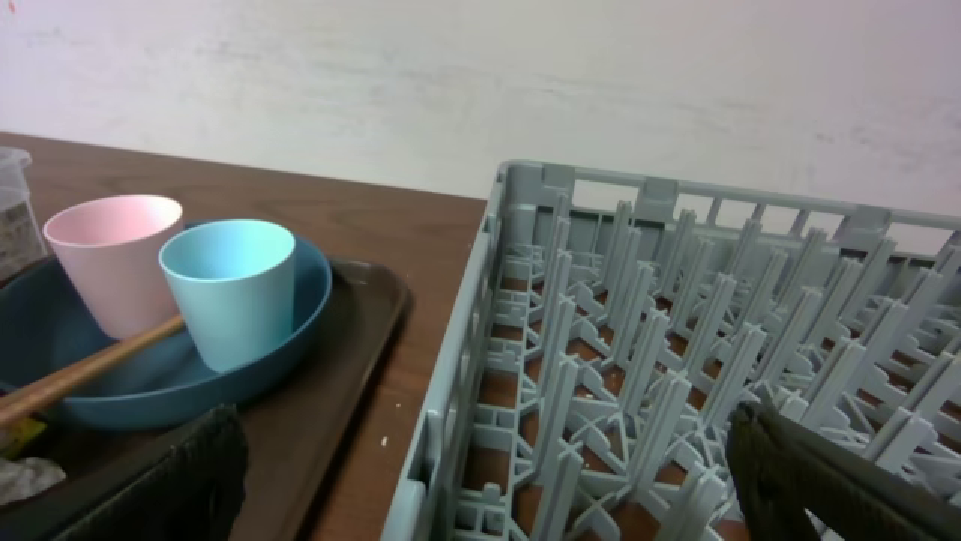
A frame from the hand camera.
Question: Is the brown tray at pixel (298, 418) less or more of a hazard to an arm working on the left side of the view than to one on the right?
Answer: More.

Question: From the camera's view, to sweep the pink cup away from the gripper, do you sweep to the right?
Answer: No.

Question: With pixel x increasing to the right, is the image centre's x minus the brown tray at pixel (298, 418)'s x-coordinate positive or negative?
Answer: Positive.

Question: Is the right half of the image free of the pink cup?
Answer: Yes.

